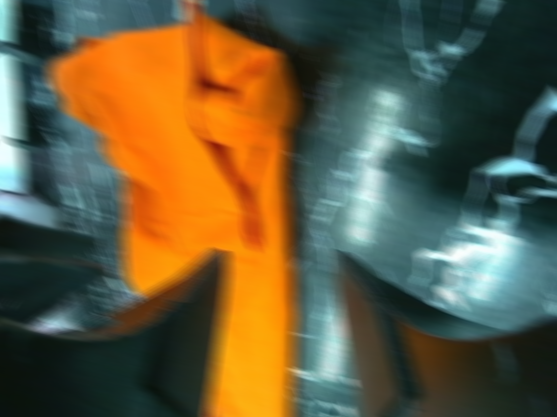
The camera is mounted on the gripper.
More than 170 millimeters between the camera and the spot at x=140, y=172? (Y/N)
Y
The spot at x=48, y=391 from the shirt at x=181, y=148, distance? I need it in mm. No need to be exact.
190 millimeters
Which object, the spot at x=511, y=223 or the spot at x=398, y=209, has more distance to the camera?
The spot at x=398, y=209
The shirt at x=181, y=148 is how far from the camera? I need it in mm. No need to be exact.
220 millimeters
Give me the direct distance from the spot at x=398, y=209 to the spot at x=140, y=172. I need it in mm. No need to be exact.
194 millimeters
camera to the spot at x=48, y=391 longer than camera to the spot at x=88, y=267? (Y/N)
N
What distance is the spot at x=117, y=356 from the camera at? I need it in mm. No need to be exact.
53 millimeters
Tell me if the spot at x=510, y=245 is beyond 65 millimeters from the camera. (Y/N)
Y
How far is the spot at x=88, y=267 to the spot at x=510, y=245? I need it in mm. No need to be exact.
279 millimeters
